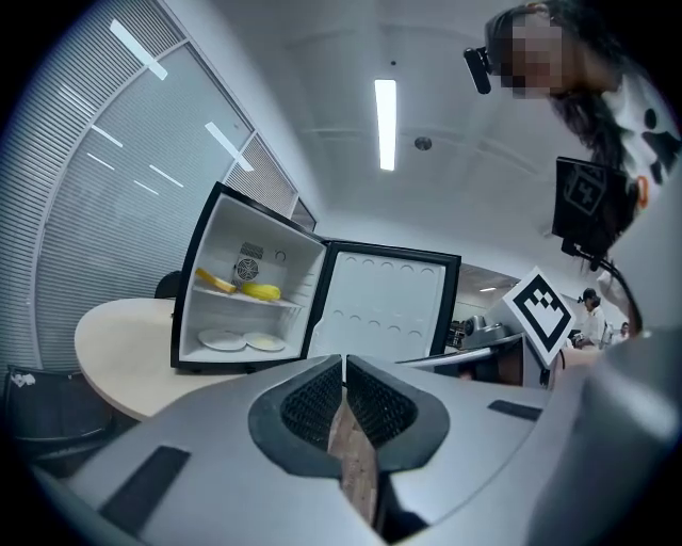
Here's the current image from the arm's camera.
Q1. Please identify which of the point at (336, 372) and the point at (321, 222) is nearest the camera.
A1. the point at (336, 372)

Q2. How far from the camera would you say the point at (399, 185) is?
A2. 2.98 meters

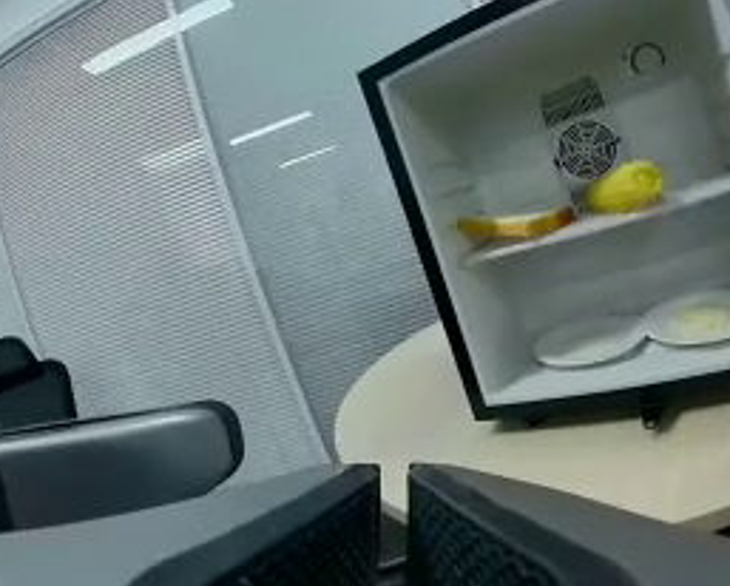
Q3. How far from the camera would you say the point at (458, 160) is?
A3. 0.60 meters

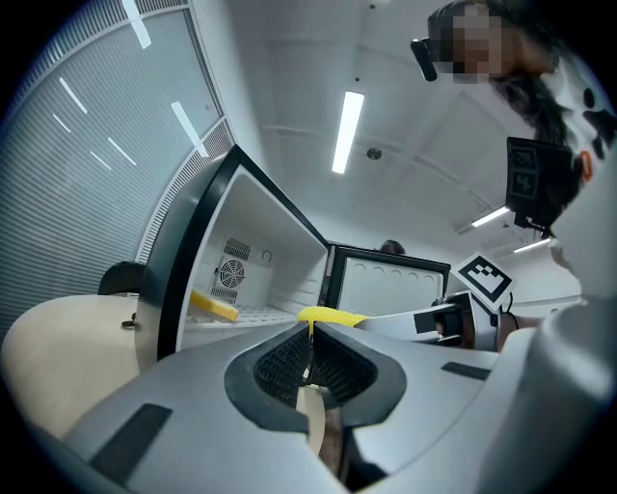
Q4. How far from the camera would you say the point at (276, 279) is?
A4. 0.52 meters

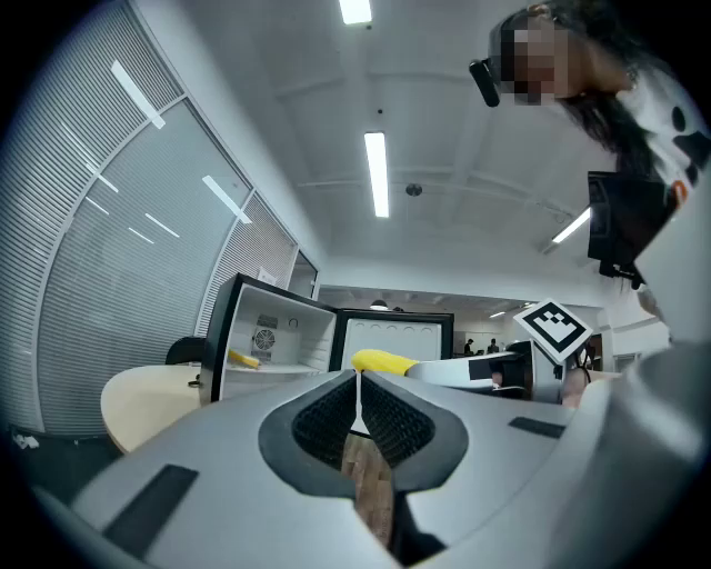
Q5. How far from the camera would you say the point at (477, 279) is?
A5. 2.81 meters

